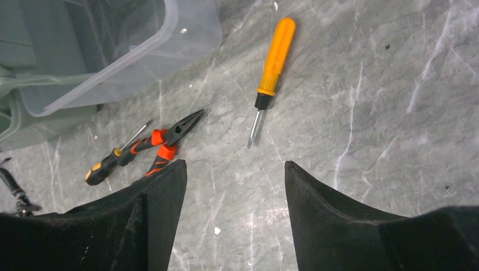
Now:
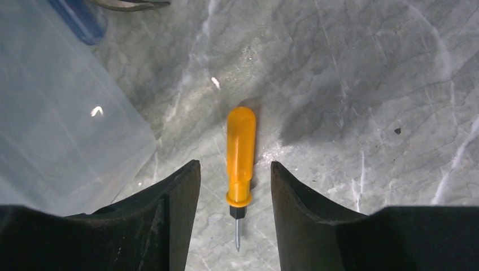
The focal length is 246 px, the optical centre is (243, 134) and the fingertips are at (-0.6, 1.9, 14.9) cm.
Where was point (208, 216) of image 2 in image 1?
[233, 119]
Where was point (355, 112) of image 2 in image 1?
[361, 31]
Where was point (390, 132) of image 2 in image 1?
[382, 47]
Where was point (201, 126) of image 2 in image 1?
[255, 37]
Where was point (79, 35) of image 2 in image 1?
out of view
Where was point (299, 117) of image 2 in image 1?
[324, 33]
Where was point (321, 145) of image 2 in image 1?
[334, 56]
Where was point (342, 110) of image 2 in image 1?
[352, 30]
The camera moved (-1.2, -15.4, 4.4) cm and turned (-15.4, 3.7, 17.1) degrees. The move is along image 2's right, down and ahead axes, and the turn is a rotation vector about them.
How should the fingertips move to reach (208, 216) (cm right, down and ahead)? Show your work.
Same point in image 1: (233, 119)
Lens distortion: small
Corrected for the turn = (233, 119) rotated by (15.4, -3.7, -17.1) degrees = (202, 57)
Shift in y = 57 − 216 = -159 px
Pixels from centre = 57 − 134 = -77 px
Depth = (focal length × move down − pixels from centre × move ahead) ÷ shift = (246 × (-15.4) − (-77) × 4.4) ÷ (-159) = (-3788.4 − (-338.8)) ÷ (-159) = -3449.6 ÷ (-159) = 21.7 cm
Right of the camera = (x − centre x) × depth ÷ focal length = (208 − 243) × 21.7 ÷ 246 = -3.1 cm
Down from the camera = (y − centre y) × depth ÷ focal length = (216 − 134) × 21.7 ÷ 246 = 7.2 cm
From the fingertips = (right, down, depth) − fingertips = (-3.1, 7.2, 21.7) − (-0.6, 1.9, 14.9) = (-2.5, 5.3, 6.8) cm
Is that point where the fingertips would close? no
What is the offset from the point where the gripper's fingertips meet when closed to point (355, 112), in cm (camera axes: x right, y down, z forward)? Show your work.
Same point in image 1: (361, 31)
Lens distortion: small
Corrected for the turn = (361, 31) rotated by (15.4, -3.7, -17.1) degrees = (311, -89)
Shift in y = -89 − 112 = -201 px
Pixels from centre = -89 − 134 = -223 px
Depth = (focal length × move down − pixels from centre × move ahead) ÷ shift = (246 × (-15.4) − (-223) × 4.4) ÷ (-201) = (-3788.4 − (-981.2)) ÷ (-201) = -2807.2 ÷ (-201) = 14.0 cm
Right of the camera = (x − centre x) × depth ÷ focal length = (355 − 243) × 14.0 ÷ 246 = 6.4 cm
Down from the camera = (y − centre y) × depth ÷ focal length = (112 − 134) × 14.0 ÷ 246 = -1.3 cm
From the fingertips = (right, down, depth) − fingertips = (6.4, -1.3, 14.0) − (-0.6, 1.9, 14.9) = (7.0, -3.2, -0.9) cm
Is that point where the fingertips would close? no
